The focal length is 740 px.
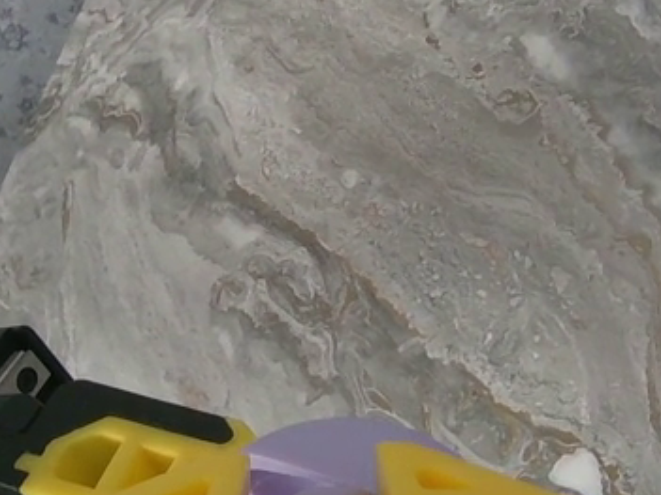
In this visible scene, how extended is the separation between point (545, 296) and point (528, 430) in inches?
2.13

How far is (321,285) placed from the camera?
382 mm

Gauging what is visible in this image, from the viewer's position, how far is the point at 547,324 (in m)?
0.305

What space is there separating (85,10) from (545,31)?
424 mm

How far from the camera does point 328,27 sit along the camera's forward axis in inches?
16.67

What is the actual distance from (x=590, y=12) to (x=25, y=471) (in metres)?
0.295

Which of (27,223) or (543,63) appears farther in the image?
(27,223)

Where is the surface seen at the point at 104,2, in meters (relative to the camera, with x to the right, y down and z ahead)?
(-0.188, -0.203, 0.592)

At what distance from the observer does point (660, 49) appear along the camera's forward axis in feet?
0.990

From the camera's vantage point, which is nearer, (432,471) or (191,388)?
(432,471)

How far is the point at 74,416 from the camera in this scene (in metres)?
0.144

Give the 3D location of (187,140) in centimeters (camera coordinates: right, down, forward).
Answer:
(-9.4, -7.1, 47.9)

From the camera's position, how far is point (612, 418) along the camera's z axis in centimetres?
28.1

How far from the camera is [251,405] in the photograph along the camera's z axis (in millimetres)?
391

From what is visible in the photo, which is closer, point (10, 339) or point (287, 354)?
point (10, 339)

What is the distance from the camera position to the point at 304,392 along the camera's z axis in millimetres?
371

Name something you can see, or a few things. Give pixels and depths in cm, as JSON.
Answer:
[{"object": "case", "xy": [332, 448], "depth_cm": 10.7}]

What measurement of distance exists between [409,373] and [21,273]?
1.176ft
